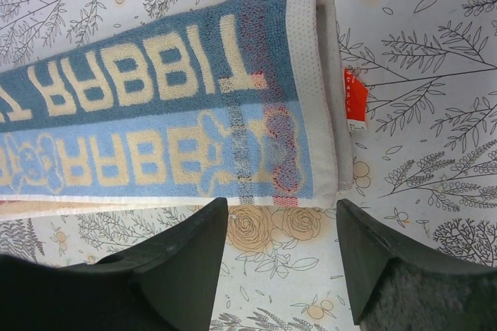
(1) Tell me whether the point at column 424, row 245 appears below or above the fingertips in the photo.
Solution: In the photo, the point at column 424, row 245 is below the fingertips.
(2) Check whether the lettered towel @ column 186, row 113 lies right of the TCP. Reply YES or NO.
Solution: NO
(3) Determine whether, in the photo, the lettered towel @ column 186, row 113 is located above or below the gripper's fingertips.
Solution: The lettered towel @ column 186, row 113 appears above the gripper's fingertips in the photo.
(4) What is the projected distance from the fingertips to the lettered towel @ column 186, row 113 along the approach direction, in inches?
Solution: I'd say 3.1 inches.
